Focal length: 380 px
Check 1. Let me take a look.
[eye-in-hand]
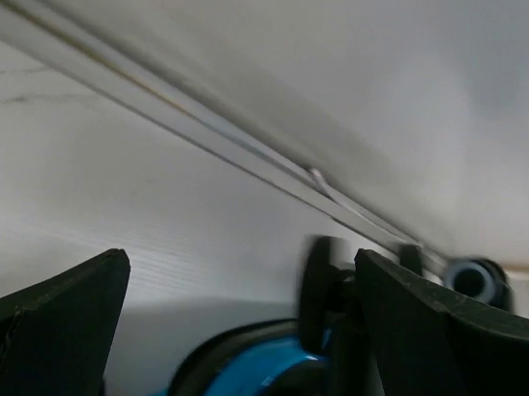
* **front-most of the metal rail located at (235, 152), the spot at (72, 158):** The spot at (72, 158).
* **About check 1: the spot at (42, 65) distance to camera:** 254mm.
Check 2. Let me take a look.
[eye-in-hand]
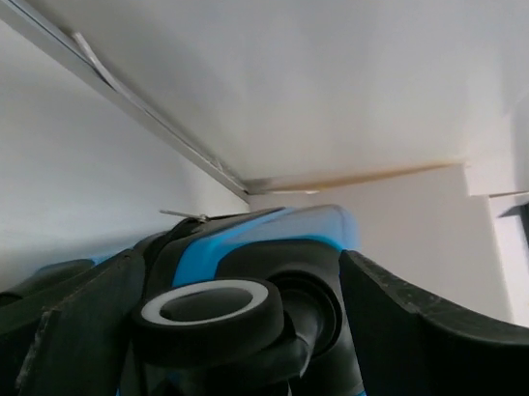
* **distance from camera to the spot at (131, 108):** 465mm.
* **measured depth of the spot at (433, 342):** 68mm.
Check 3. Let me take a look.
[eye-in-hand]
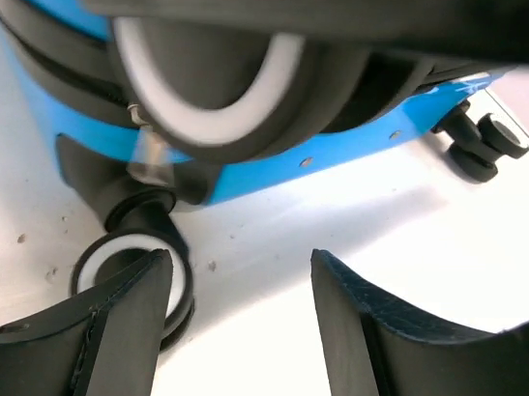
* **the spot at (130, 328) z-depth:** 97mm.
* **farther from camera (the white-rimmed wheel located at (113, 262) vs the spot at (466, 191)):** The spot at (466, 191).
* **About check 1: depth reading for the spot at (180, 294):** 322mm.
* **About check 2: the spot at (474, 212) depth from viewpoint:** 840mm.
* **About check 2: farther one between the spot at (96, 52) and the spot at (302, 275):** The spot at (96, 52).
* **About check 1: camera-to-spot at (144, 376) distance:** 290mm.
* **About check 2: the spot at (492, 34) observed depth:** 416mm.
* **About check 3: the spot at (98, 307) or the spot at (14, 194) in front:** The spot at (98, 307).
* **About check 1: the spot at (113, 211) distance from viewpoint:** 283mm.
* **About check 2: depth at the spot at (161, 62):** 439mm.
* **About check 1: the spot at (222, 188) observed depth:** 369mm.
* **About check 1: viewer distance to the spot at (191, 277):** 333mm.
